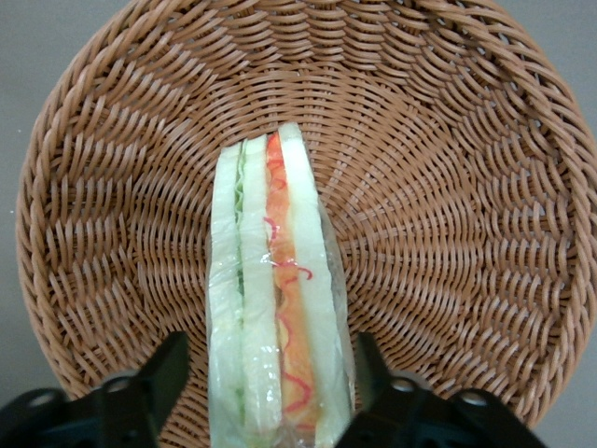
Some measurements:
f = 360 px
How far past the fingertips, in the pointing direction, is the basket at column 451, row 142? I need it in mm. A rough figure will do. around 59 millimeters
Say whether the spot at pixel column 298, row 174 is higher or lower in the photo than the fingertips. higher
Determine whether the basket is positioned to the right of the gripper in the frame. yes
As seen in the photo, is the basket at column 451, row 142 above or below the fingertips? above
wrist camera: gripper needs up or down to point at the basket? up
